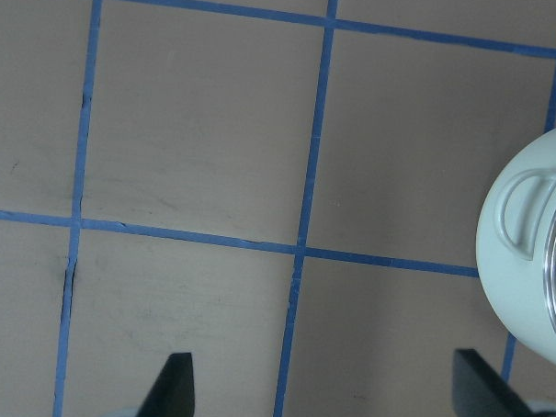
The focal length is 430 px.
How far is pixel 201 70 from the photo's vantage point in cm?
44.3

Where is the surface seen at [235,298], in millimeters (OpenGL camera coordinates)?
(-46, -98, -460)

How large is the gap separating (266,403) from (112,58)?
404 mm

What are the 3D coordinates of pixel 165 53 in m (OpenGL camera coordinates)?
(-0.116, 0.161, -0.442)

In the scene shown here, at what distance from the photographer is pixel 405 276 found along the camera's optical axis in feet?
1.490

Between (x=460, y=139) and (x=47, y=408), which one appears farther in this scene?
(x=47, y=408)

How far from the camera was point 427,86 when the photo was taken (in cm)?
43.9

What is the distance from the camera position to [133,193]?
45.4cm

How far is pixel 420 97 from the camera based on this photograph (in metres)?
0.439

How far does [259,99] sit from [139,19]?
0.487 ft

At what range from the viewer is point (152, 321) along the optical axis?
1.524 feet

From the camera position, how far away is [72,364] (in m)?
0.471

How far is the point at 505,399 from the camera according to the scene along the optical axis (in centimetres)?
11.1

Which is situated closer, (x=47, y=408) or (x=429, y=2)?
(x=429, y=2)

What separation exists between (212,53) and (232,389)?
361 millimetres

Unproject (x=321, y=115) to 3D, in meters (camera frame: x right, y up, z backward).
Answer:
(0.045, 0.098, -0.443)

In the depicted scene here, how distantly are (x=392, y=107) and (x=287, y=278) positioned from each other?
0.212 meters

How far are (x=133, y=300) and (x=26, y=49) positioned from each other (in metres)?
0.287

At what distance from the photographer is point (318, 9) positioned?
0.435m

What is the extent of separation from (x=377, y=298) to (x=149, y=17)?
379 mm

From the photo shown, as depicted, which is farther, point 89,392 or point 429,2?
point 89,392
